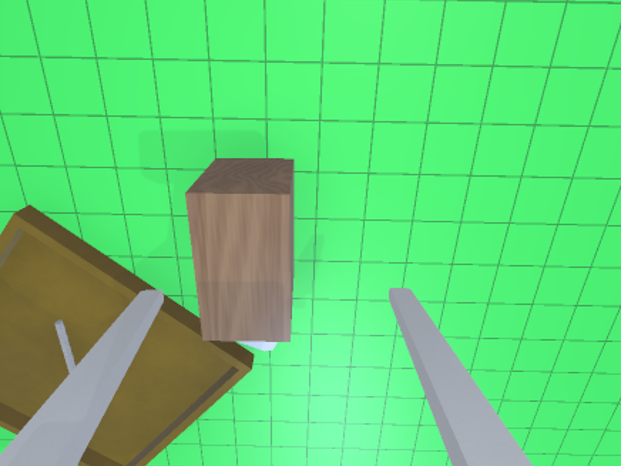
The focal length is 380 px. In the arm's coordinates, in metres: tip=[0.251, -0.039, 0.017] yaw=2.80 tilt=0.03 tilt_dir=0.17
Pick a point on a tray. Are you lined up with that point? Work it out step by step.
Tray: at (26, 358)
Going straight down, the gripper lands at: (285, 223)
Offset right in the image ~ -0.218 m
Offset up in the image ~ -0.151 m
Image right, in the arm's axes = (cos(yaw), sin(yaw)) = (cos(2.80), sin(2.80)) = (-0.942, 0.335)
Image up, in the arm's axes = (-sin(yaw), cos(yaw)) = (-0.335, -0.942)
Move = offset right * image right + offset up * image up = -0.218 * (-0.942, 0.335) + (-0.151) * (-0.335, -0.942) = (0.256, 0.069) m
Goal = tip + move = (0.251, -0.039) + (0.256, 0.069) = (0.507, 0.030) m
Distance to move = sqrt(0.256**2 + 0.069**2) = 0.265 m
Lined up (within 0.02 m)? 0.265 >= 0.02, so no
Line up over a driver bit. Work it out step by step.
Driver bit: at (66, 345)
Going straight down, the gripper lands at: (285, 223)
Offset right in the image ~ -0.178 m
Offset up in the image ~ -0.133 m
Image right, in the arm's axes = (cos(yaw), sin(yaw)) = (cos(2.80), sin(2.80)) = (-0.942, 0.335)
Image up, in the arm's axes = (-sin(yaw), cos(yaw)) = (-0.335, -0.942)
Move = offset right * image right + offset up * image up = -0.178 * (-0.942, 0.335) + (-0.133) * (-0.335, -0.942) = (0.212, 0.066) m
Goal = tip + move = (0.251, -0.039) + (0.212, 0.066) = (0.463, 0.027) m
Distance to move = sqrt(0.212**2 + 0.066**2) = 0.222 m
Already lined up (within 0.02 m)? 0.222 >= 0.02, so no
